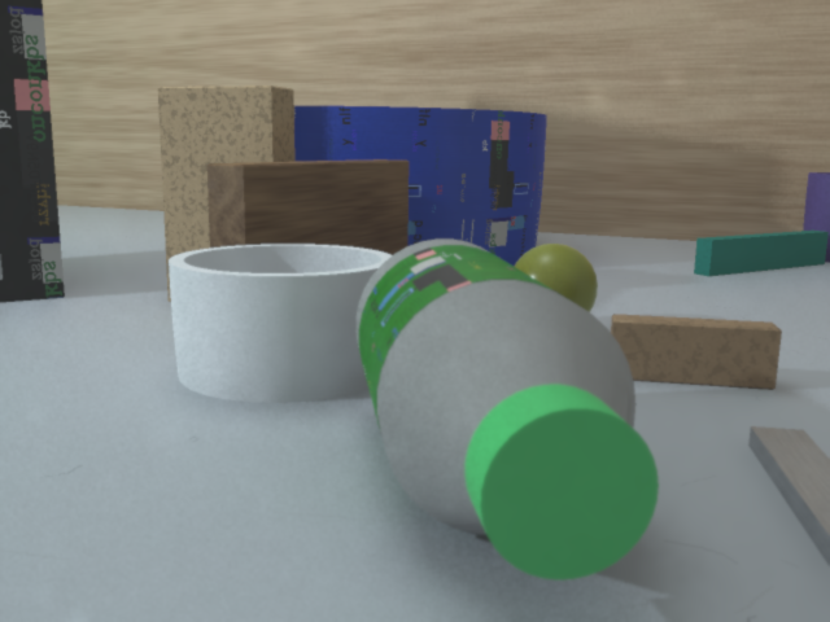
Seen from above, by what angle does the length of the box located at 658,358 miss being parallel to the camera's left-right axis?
11 deg.
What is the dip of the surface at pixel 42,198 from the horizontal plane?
90 deg.
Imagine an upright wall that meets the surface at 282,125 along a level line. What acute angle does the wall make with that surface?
0 deg.
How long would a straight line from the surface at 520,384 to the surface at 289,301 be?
12.4 centimeters.
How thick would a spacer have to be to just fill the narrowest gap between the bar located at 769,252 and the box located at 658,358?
24.8 centimeters.
